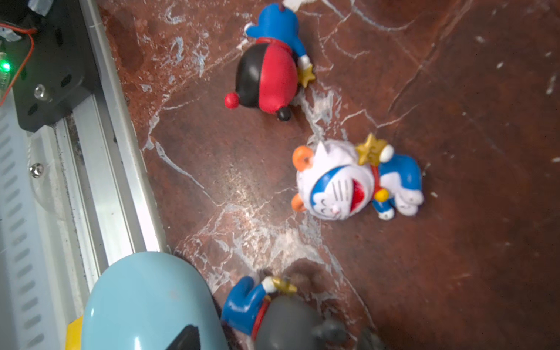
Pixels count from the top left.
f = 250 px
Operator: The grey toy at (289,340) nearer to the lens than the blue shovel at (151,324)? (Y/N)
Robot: Y
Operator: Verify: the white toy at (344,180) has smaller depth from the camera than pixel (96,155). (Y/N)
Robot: Y
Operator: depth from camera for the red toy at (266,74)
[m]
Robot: 0.109 meters or so.
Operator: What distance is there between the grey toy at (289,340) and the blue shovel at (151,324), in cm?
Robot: 6.7 centimeters or so.
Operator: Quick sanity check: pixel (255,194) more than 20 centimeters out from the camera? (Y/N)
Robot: N
